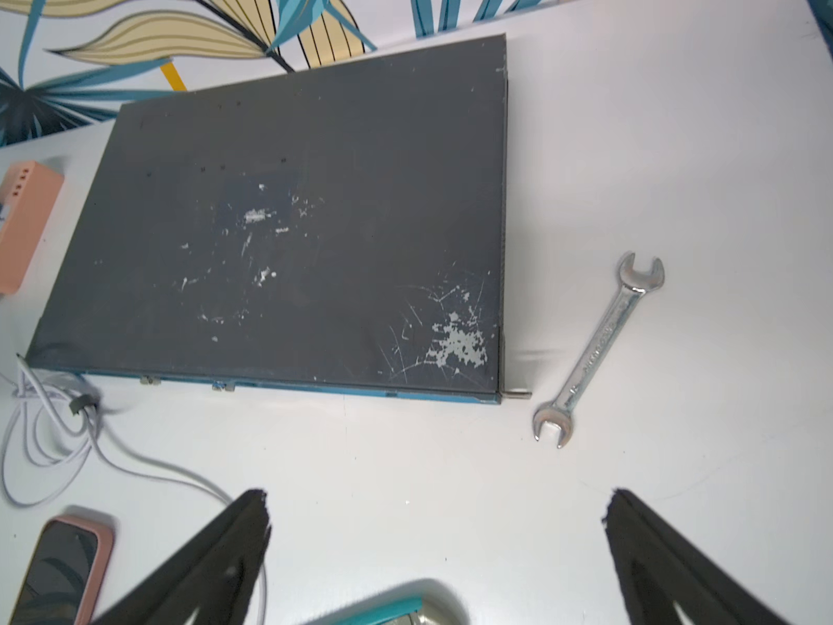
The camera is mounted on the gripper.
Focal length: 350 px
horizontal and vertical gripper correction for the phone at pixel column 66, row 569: 31.3 cm to the left / 22.9 cm down
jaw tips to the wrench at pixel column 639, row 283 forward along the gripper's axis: 17.6 cm
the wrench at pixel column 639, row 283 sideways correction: 14.7 cm to the right
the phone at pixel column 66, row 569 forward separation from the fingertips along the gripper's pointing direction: 10.8 cm
